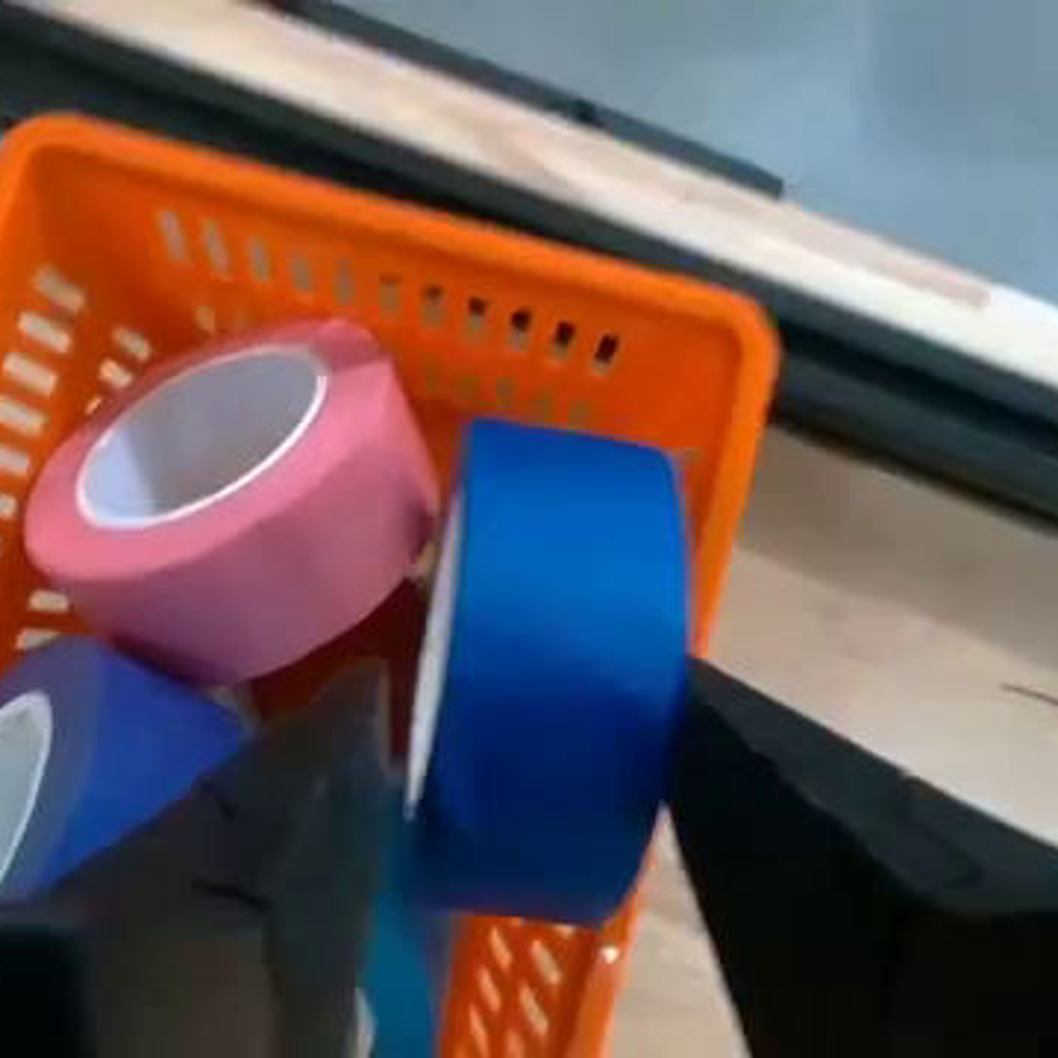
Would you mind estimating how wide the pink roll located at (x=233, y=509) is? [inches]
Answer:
2.1 in
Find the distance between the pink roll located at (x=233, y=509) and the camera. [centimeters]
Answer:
12.8 cm
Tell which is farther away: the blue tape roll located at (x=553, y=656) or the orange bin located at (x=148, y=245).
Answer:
the orange bin
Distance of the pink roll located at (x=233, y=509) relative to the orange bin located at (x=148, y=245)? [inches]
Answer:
1.9 in
